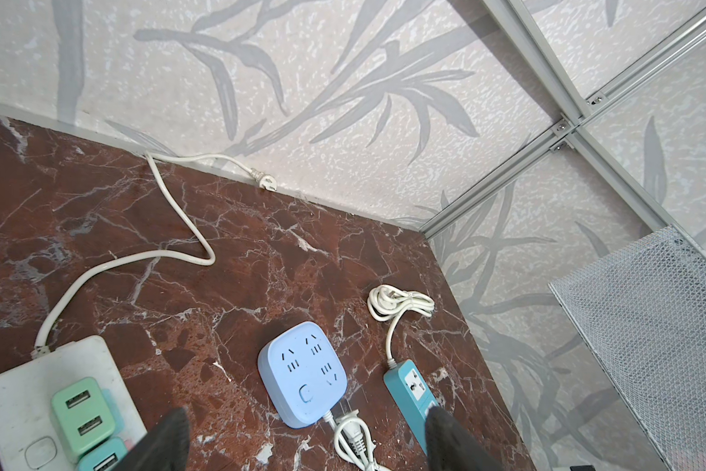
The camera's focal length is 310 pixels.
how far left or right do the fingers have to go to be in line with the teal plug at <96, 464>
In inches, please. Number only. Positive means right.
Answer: -5.2
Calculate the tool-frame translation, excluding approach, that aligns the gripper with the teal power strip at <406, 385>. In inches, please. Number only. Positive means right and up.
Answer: +5.9, -11.0
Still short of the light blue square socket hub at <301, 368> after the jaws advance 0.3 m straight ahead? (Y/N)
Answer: N
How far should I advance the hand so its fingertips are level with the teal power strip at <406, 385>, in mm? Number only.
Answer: 257
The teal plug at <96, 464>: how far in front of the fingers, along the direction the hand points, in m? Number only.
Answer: 0.055
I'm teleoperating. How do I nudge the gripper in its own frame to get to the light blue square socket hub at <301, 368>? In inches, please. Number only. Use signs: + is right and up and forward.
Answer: -0.2, -7.5, +8.1
